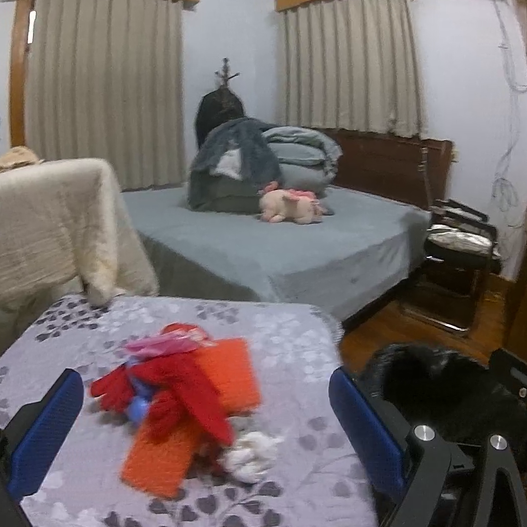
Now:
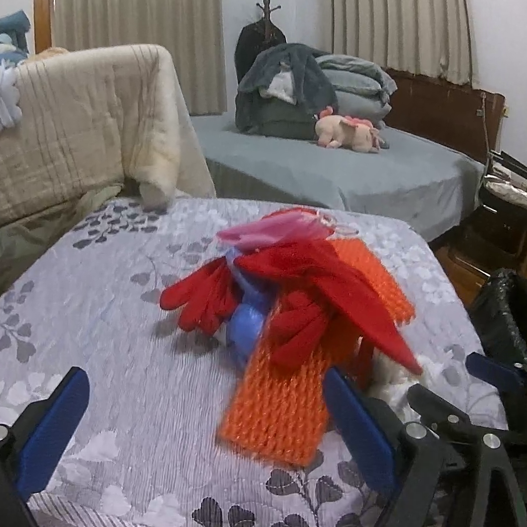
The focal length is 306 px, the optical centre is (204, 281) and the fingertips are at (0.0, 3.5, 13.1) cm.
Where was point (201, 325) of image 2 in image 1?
[114, 408]
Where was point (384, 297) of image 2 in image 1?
[229, 393]
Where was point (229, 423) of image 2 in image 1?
[125, 468]
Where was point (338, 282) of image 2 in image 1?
[187, 387]
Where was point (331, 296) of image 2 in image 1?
[182, 396]
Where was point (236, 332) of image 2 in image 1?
[133, 414]
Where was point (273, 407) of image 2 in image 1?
[152, 460]
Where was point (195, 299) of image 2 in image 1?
[110, 391]
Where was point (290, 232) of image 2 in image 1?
[168, 347]
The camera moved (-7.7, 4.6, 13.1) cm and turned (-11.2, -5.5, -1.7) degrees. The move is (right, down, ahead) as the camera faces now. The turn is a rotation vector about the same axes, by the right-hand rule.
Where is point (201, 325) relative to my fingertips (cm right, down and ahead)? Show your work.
Match in image 1: (114, 408)
Lens distortion: too large to triangulate
Depth by eye ≈ 23.9 cm
Right of the camera = (x - centre x) · depth / focal length = (201 - 204) · 23.9 / 306 = -0.2 cm
Down from the camera = (y - centre y) · depth / focal length = (325 - 281) · 23.9 / 306 = 3.4 cm
From the fingertips = (right, down, depth) - fingertips = (-0.2, 3.4, 23.9) - (0.0, 3.5, 13.1) = (-0.2, -0.1, 10.8) cm
Between the fingers? no
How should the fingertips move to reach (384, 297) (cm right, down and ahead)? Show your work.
Match in image 1: (229, 393)
Lens distortion: too large to triangulate
Depth by eye ≈ 21.7 cm
Right of the camera ≈ 14.6 cm
Down from the camera ≈ 1.3 cm
From the fingertips = (right, down, depth) - fingertips = (14.6, 1.3, 21.7) - (0.0, 3.5, 13.1) = (14.6, -2.2, 8.6) cm
Between the fingers? no
